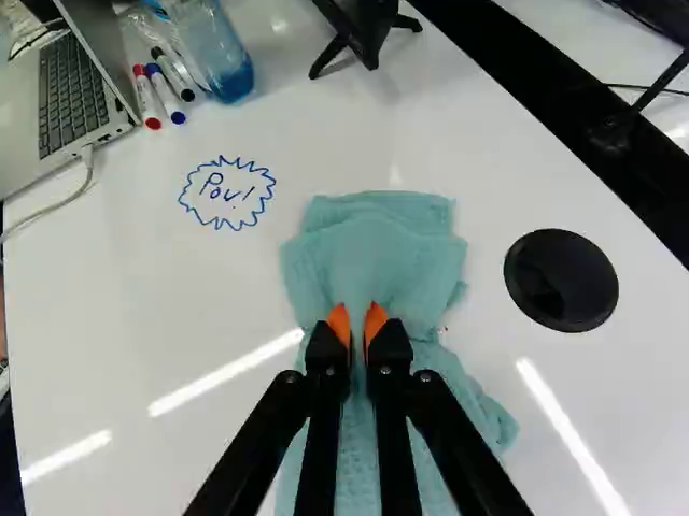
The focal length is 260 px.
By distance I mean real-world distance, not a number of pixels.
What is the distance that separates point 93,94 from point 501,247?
542mm

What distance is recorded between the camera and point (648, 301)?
20.2 centimetres

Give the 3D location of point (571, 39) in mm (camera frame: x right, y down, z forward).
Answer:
(253, -267, 286)

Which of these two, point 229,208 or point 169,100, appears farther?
point 169,100

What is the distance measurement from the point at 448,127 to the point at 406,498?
0.307 meters

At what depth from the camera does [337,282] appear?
0.667 ft

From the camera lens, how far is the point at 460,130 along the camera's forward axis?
271 mm

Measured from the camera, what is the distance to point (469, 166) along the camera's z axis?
0.257m

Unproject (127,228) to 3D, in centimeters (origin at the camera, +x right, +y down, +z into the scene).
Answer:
(-24.6, -4.3, 27.7)

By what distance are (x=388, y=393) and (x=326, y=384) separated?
29 mm

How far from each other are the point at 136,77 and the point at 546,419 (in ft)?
1.914

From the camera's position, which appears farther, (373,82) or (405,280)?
(373,82)

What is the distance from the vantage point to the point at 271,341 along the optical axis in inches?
8.86

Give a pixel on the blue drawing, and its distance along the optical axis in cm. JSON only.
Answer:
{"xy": [226, 195], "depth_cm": 27.7}

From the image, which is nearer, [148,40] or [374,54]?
[374,54]

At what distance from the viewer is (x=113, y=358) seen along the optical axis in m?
0.234

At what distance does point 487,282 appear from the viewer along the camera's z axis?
0.725 ft

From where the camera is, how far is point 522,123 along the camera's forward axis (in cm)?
26.5

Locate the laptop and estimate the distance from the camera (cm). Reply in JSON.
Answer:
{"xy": [73, 95], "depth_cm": 33.7}
